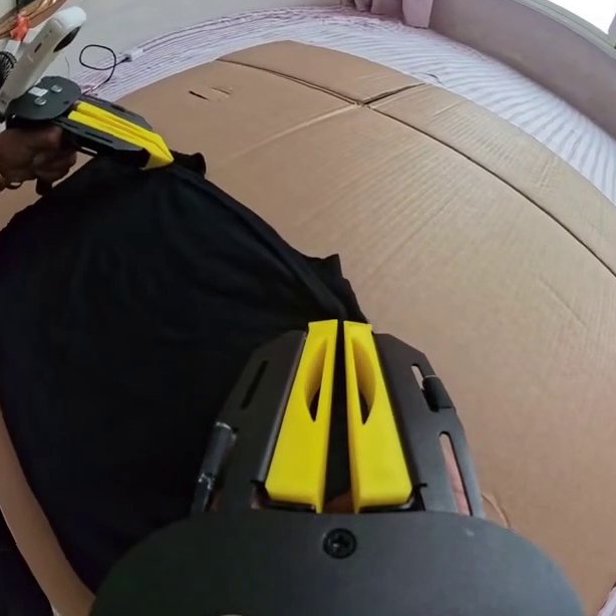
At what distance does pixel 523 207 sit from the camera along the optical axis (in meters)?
0.401

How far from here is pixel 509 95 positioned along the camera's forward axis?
805 millimetres

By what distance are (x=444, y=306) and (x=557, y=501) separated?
0.271 meters

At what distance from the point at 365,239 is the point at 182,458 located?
0.315 m

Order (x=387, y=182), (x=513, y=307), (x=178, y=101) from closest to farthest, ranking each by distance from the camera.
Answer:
1. (x=513, y=307)
2. (x=387, y=182)
3. (x=178, y=101)

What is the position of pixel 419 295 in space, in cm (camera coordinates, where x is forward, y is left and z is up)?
(30.9, -12.9, 1.6)

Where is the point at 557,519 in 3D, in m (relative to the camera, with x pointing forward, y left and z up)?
(0.174, -0.271, -0.232)

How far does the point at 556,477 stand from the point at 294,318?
346 mm

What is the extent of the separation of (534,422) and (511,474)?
2.61 inches

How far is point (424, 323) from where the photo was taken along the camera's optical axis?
0.958 feet

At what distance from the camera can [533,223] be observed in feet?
1.255

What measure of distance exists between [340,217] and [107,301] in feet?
1.015

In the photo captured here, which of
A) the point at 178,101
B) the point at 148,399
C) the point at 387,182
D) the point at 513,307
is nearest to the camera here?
the point at 148,399

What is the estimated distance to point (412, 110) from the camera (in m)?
0.546

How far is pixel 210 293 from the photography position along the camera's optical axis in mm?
293

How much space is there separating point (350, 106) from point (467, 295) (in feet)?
1.651

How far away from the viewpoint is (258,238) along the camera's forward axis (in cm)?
32.8

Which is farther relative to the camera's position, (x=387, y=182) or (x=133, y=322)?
(x=387, y=182)

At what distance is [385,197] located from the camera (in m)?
0.388

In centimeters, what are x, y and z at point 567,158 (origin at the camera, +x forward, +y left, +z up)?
(58.4, -80.7, 50.6)

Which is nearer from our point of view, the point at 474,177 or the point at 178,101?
the point at 474,177

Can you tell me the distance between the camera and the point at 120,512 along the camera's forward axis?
6.91 inches

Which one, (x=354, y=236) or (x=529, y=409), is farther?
(x=354, y=236)
